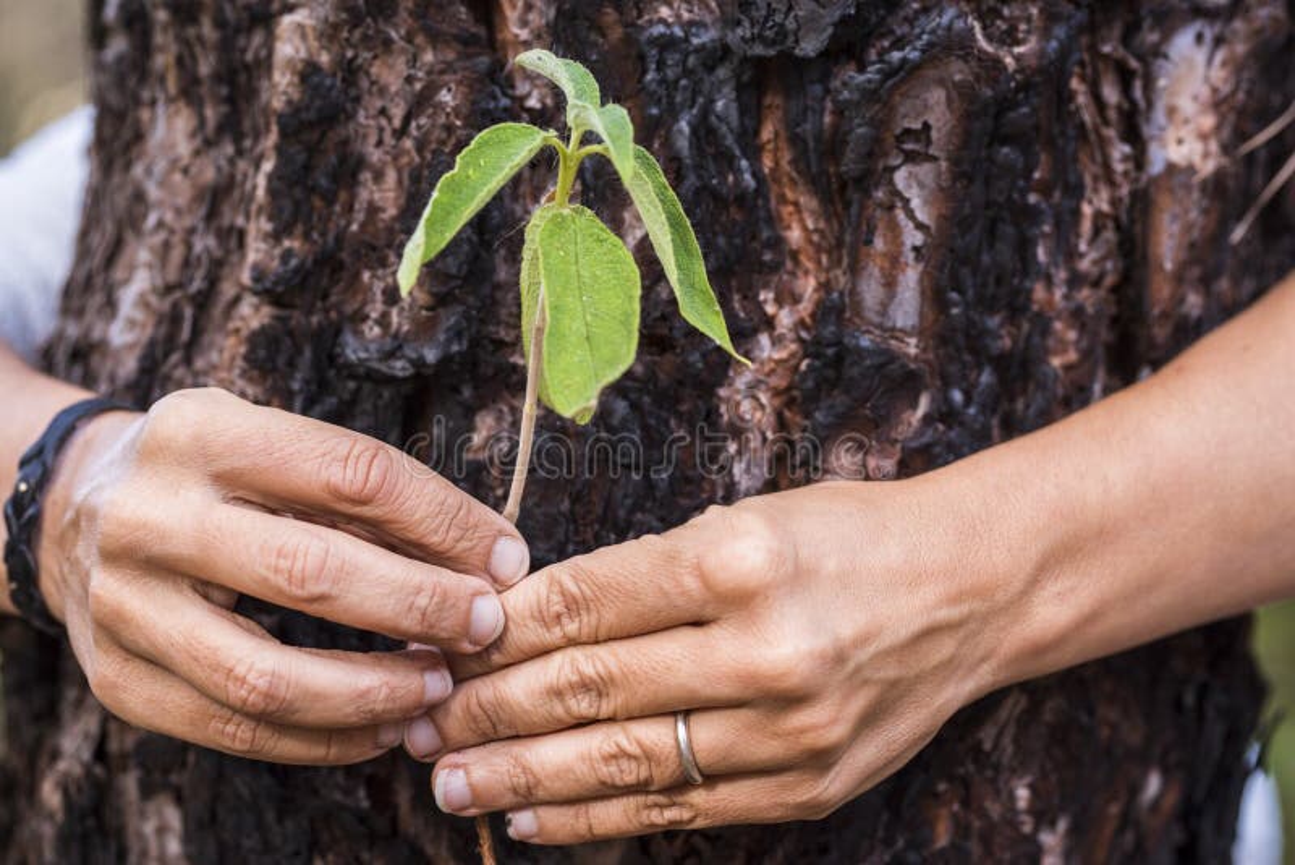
Which one is more distant from the lens: the small green plant at pixel (573, 251) or the spot at pixel (1197, 737)?
Answer: spot at pixel (1197, 737)
Which one is more distant from the lens: the spot at pixel (177, 170) or the spot at pixel (237, 438)?
Answer: spot at pixel (177, 170)
What distance separates the spot at pixel (737, 191) from the camera? Measure in centimetres. Round it.
Answer: 59
How far do you reckon the small green plant at pixel (573, 251) is from the spot at pixel (177, 170)? Measure in centimetres. Round it.
Answer: 26
